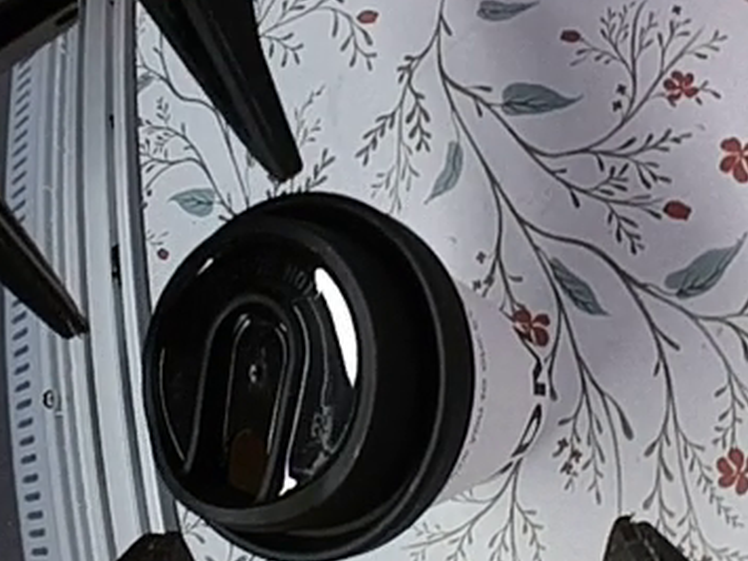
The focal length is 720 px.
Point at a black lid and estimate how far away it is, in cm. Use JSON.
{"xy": [308, 351], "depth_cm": 14.5}
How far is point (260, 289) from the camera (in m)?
0.156
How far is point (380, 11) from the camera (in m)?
0.326
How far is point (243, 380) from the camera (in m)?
0.155
